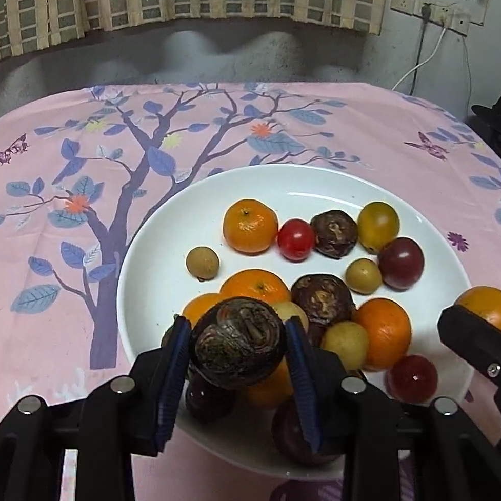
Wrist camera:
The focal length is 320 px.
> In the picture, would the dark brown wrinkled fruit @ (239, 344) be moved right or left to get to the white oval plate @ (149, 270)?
left
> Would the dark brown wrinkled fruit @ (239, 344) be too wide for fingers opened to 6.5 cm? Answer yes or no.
No.
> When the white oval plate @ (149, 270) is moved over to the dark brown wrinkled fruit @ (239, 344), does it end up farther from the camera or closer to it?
closer
